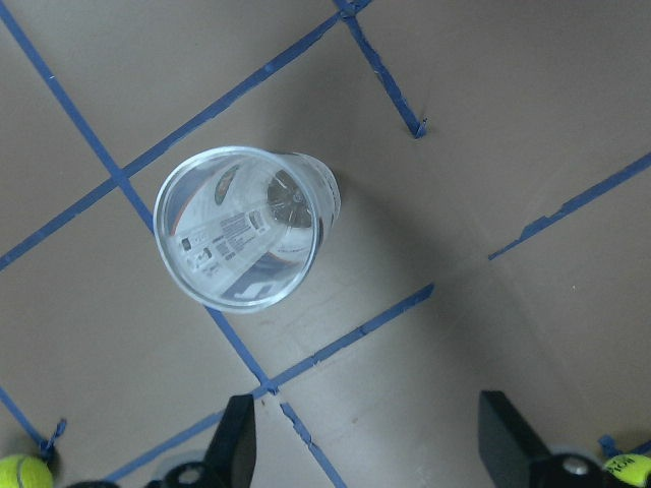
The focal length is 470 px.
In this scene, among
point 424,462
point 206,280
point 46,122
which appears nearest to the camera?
point 206,280

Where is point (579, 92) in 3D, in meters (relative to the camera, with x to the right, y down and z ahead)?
(0.205, -0.124, 0.385)

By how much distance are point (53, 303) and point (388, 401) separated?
334 millimetres

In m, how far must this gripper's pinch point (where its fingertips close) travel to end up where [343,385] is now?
0.297

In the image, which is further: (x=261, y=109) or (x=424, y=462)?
(x=424, y=462)

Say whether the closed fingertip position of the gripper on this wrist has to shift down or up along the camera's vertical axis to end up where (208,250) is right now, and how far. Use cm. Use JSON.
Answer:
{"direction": "up", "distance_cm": 5.4}

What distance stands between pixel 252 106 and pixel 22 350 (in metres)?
0.330

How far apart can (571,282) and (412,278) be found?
13.9cm

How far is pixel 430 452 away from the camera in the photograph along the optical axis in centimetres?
45.4

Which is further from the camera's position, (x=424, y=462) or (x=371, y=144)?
(x=424, y=462)

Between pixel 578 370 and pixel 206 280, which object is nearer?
pixel 206 280

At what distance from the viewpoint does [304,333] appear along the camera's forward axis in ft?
1.444

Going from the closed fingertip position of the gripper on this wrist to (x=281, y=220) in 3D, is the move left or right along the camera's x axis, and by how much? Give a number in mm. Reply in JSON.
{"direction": "left", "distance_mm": 55}

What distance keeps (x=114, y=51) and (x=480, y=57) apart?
1.016 ft

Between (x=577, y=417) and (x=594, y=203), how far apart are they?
0.199 metres

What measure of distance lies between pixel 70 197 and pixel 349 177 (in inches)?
10.05

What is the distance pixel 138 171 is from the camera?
42.2cm

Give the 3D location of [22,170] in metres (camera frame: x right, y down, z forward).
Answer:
(-0.281, -0.067, 0.428)

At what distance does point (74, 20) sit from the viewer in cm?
40.1

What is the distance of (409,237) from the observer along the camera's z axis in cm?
41.7

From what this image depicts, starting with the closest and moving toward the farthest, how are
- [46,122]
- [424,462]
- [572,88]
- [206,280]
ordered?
[206,280], [572,88], [46,122], [424,462]

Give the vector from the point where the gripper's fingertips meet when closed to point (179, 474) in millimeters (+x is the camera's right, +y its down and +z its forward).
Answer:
(-46, -6, -55)

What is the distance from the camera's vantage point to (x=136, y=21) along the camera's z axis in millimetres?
398

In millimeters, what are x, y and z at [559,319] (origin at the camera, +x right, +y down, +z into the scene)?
(206, 69, 421)

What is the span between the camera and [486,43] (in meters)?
0.383

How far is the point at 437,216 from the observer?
0.412 metres

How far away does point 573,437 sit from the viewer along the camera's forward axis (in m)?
0.441
